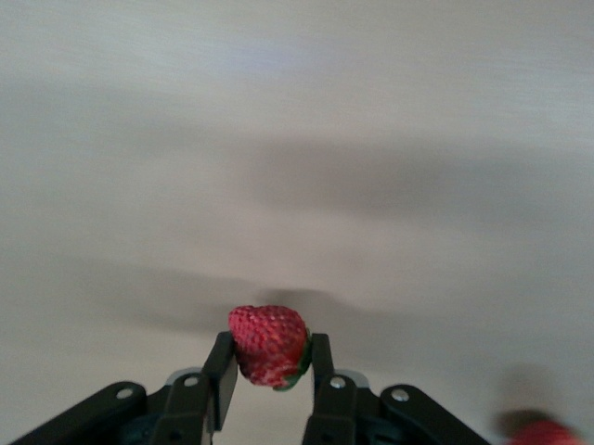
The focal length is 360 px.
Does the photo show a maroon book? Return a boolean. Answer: false
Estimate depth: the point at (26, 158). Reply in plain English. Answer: 16.0 cm, roughly.
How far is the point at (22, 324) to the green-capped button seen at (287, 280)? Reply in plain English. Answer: I'd need a view that shows the green-capped button, and this one doesn't.
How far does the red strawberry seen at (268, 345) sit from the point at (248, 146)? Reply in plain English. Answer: Roughly 8.3 cm.
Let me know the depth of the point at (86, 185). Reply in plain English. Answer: Depth: 16.3 cm.
